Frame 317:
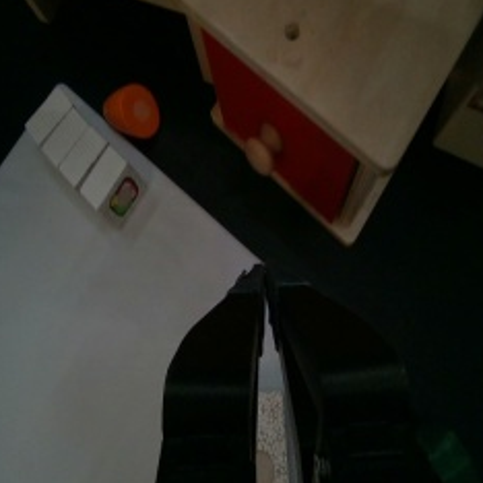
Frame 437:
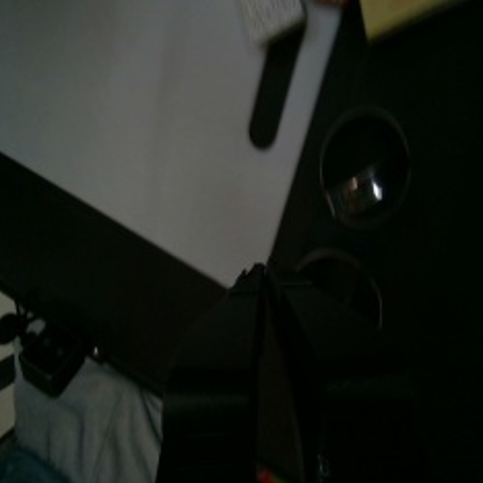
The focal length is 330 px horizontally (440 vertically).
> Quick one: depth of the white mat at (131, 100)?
Approximately 10.9 in
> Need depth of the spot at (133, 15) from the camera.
Approximately 10.1 in
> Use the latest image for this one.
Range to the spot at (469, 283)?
Approximately 9.2 in
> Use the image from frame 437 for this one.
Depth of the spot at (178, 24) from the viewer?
Approximately 9.9 in
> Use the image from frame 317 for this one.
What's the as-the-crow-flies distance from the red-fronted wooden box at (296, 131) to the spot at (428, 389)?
Approximately 6.5 in
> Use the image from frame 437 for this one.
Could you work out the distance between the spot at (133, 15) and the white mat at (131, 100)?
Approximately 1.9 in
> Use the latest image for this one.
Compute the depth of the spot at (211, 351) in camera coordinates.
Approximately 3.2 in
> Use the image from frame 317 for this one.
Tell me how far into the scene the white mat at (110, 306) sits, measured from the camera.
Approximately 10.8 in
